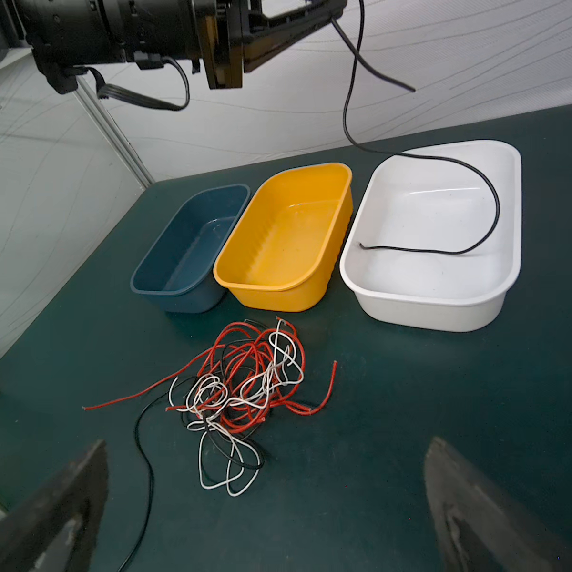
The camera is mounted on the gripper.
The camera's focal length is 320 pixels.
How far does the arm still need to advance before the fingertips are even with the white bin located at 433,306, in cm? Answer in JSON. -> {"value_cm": 19.3}
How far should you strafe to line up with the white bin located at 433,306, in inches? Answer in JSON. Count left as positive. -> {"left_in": -6.2}
